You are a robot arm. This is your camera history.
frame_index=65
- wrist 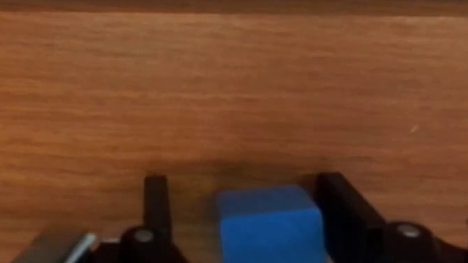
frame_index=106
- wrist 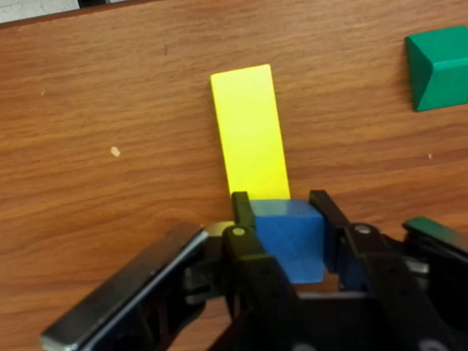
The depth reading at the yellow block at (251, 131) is 7 inches.
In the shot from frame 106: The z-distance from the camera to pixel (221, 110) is 7 inches.
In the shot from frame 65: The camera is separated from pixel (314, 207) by 6 inches.
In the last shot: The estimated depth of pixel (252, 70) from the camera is 7 inches.
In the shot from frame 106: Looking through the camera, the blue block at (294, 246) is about 6 inches away.
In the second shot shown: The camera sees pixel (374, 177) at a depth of 8 inches.
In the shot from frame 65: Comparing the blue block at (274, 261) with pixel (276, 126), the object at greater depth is pixel (276, 126).
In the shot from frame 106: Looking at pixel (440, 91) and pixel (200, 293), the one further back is pixel (440, 91).
